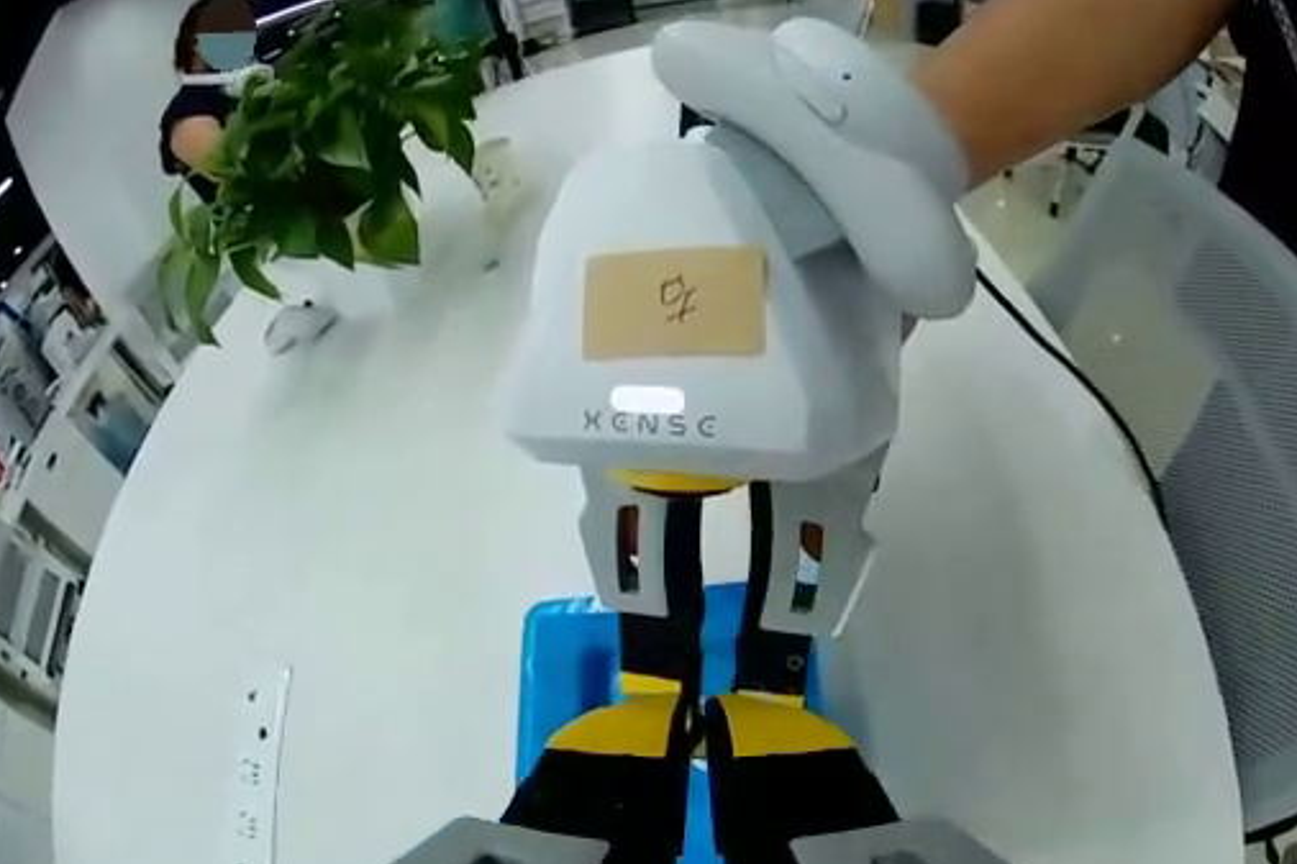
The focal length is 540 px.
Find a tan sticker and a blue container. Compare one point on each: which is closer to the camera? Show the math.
Tan sticker: pixel (675, 301), depth ≈ 7.1 cm
Blue container: pixel (567, 665), depth ≈ 23.8 cm
Comparison: 7.1 < 23.8
Answer: tan sticker
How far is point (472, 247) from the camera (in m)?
0.564
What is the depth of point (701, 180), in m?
0.072
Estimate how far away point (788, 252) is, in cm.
7.1
